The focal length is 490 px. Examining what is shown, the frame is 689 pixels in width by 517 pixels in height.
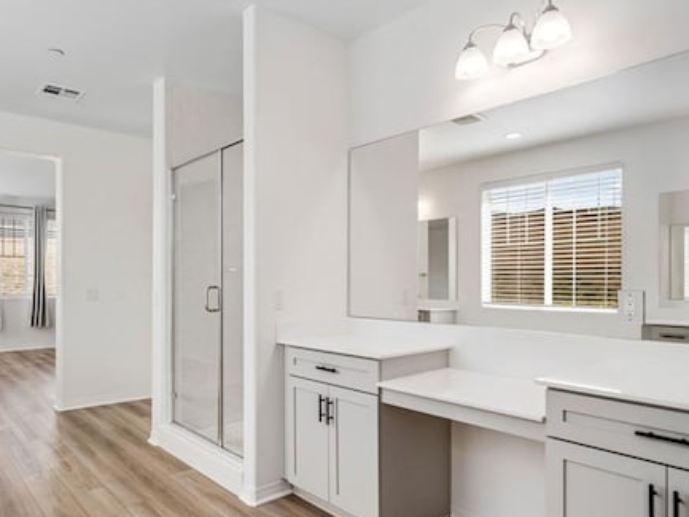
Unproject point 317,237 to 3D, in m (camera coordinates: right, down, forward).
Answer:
(-0.17, -0.12, 2.90)

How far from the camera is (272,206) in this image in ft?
8.79

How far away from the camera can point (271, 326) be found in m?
2.67

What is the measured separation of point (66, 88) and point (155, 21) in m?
1.34

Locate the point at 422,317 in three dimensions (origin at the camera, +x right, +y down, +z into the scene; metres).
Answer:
(0.41, 0.32, 2.66)

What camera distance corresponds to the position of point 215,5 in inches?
105

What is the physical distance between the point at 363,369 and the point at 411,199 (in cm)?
100

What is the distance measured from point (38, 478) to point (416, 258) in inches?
102

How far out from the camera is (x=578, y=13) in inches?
84.5

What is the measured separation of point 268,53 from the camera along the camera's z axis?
271cm

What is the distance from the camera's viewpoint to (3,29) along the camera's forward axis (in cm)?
277

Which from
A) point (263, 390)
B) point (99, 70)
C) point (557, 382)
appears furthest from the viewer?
point (99, 70)

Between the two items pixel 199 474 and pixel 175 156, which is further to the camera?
pixel 175 156

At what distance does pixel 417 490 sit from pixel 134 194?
13.0 ft

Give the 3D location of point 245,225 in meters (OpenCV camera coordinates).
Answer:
(-0.55, -0.18, 2.68)

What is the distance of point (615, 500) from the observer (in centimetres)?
151

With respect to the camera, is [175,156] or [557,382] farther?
[175,156]

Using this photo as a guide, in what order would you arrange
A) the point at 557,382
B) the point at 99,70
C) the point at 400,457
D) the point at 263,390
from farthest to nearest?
the point at 99,70, the point at 263,390, the point at 400,457, the point at 557,382

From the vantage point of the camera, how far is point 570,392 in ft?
5.28

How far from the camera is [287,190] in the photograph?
9.01 ft

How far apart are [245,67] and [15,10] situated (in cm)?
127

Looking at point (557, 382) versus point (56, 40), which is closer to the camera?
point (557, 382)

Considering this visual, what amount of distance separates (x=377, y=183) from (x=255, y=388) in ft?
4.47
